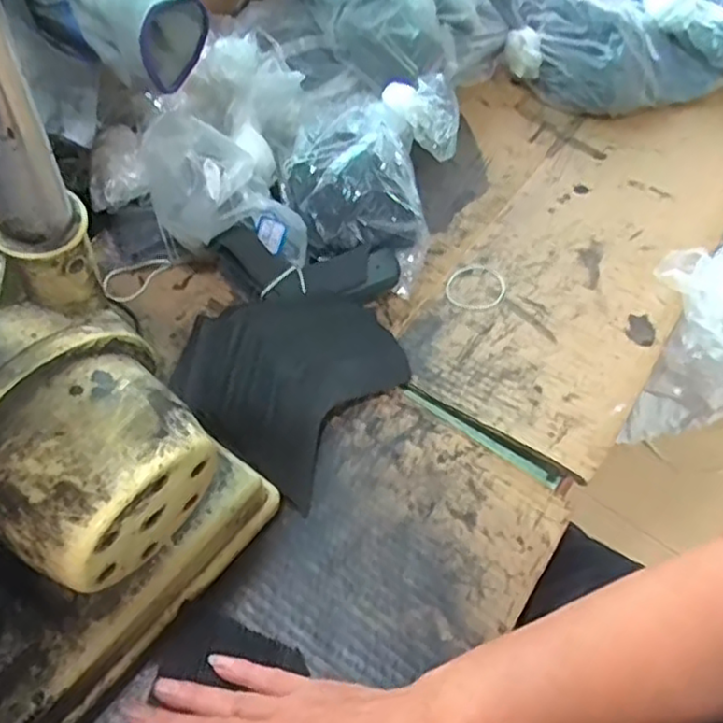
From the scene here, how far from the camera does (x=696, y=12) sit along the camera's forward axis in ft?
2.599

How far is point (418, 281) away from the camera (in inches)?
24.12

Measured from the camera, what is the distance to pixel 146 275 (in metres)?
0.594

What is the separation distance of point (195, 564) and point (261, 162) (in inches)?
13.64

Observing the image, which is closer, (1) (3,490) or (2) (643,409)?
(1) (3,490)

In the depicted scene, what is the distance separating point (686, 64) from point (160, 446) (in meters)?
0.792

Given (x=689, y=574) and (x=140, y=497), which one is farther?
(x=689, y=574)

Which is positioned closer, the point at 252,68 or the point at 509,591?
the point at 509,591

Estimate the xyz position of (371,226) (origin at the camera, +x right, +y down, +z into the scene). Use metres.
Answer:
(0.008, -0.116, 0.591)

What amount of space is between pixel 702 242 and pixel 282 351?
442 mm

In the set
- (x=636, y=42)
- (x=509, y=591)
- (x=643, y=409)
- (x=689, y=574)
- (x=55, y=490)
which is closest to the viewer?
(x=55, y=490)

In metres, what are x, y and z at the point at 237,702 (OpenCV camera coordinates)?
(-0.069, 0.192, 0.385)

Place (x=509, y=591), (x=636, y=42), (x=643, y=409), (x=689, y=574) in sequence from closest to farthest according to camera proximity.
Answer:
1. (x=689, y=574)
2. (x=509, y=591)
3. (x=636, y=42)
4. (x=643, y=409)

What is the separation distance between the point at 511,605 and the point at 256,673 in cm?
18.1

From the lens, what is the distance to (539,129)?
2.526 feet

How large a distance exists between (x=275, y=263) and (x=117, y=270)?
0.136 meters

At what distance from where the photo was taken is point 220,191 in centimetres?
54.2

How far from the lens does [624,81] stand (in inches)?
29.59

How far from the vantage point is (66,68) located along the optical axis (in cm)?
48.3

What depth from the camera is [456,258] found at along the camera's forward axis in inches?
25.45

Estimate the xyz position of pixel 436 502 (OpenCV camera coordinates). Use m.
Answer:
(0.056, 0.104, 0.507)

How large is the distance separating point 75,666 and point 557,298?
1.542 ft

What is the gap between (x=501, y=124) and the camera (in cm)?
77.8
